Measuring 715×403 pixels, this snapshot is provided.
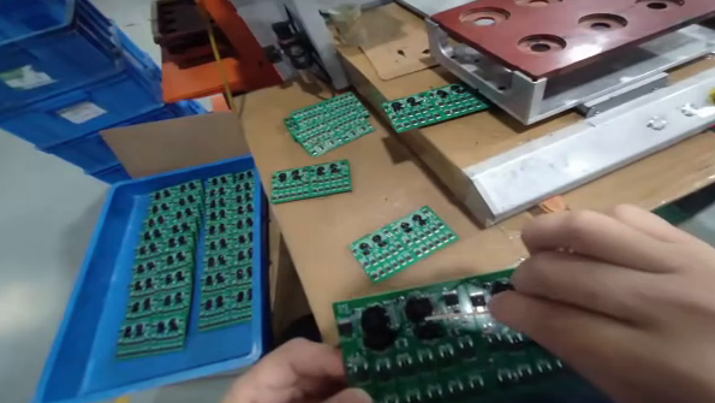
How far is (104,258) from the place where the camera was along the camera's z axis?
0.95 metres

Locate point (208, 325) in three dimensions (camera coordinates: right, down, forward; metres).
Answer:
(-0.273, 0.293, 0.820)

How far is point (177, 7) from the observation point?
0.95m

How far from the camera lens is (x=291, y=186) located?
24.25 inches

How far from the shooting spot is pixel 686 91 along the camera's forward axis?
1.284ft

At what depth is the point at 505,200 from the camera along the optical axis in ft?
1.32

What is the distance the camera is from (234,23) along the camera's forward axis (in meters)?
0.77

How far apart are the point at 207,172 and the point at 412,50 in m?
0.70

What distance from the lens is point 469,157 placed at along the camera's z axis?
41.8 centimetres

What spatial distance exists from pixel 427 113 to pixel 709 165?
1.371 ft

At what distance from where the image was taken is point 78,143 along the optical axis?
3.752 feet

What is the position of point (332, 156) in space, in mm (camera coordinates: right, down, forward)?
(-41, -103, 644)

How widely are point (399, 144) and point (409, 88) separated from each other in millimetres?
154

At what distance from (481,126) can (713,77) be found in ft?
1.01

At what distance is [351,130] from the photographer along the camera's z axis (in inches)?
25.75

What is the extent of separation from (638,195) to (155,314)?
905 mm

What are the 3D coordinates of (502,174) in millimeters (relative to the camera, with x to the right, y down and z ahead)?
(159, -38, 398)

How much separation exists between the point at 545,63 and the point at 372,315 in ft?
1.07
